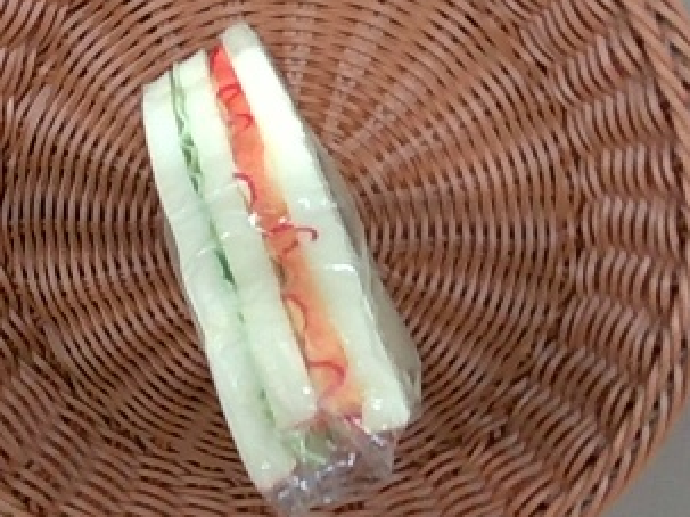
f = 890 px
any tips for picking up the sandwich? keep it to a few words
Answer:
Grip gently, don't squash it.
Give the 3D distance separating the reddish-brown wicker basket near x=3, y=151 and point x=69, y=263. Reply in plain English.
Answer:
Somewhere around 49 millimeters.
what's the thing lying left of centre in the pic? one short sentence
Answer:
It's a sandwich in clear plastic wrap.
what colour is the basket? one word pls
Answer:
Brown
